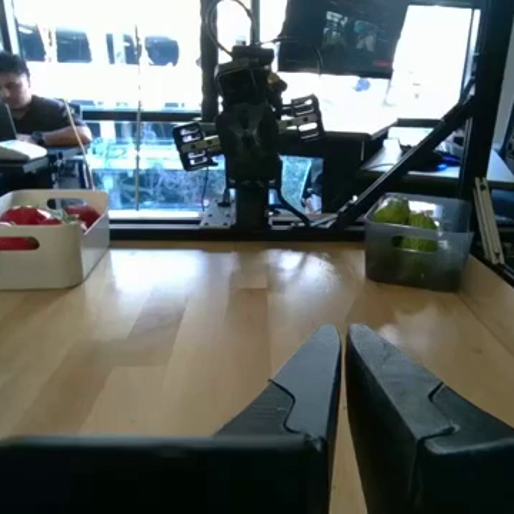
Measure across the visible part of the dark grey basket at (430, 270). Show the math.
True size ≈ 13.0 cm
Edge pixels: (365, 236), (469, 247)
Size in the image = √((469 - 365)² + (247 - 236)²) = 105 px
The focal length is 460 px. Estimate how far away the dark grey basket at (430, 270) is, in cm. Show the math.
Depth = focal length · true size / size in the image = 460 · 13.0 / 105 = 57.0 cm
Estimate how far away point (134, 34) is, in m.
3.173
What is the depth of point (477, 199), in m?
0.766
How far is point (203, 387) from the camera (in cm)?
39.4
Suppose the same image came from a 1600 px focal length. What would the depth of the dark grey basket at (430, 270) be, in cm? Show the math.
Depth = focal length · true size / size in the image = 1600 · 13.0 / 105 = 198.1 cm
